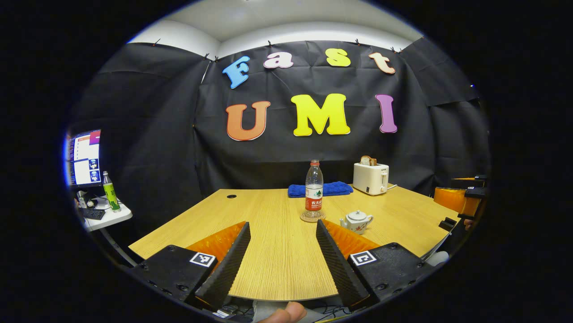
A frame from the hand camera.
Input: Where along the depth axis is the teapot at (357,222), counting from the camera in mm? A rough figure will do. Don't use digits.
Output: two hundred eighty-seven millimetres
Input: Estimate the distance from the camera to the spot at (264,146). In mm, please. A rough figure will do. Don't use digits.
Output: eight hundred seven millimetres
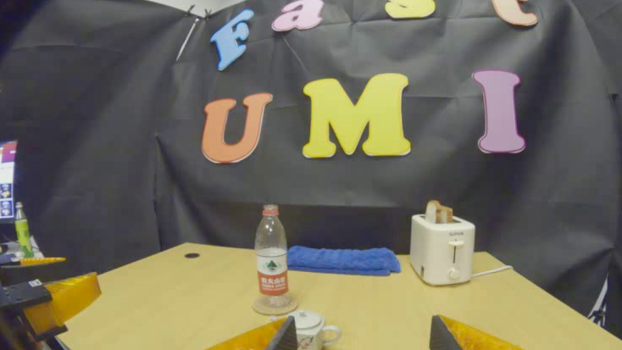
Input: Where along the depth axis is the bottle at (272,263), counting from the camera in mm? A rough figure will do. Don't use digits.
Output: four hundred eighty-one millimetres
Input: Estimate the distance from the camera to the teapot at (310,332). In mm, please. A rough figure will do. Don't use digits.
Output: three hundred twelve millimetres
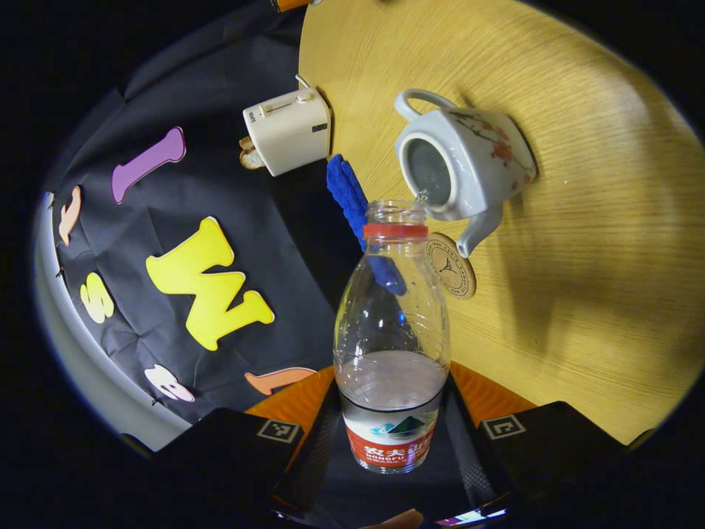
Input: Where along the depth axis is the towel at (348,190), counting from the camera in mm? A rough figure will do. Don't use digits.
Output: four hundred forty-eight millimetres
Input: Estimate the distance from the camera to the spot at (402,230). In mm, please. A rough figure will do. Don't use digits.
Output: ninety-four millimetres
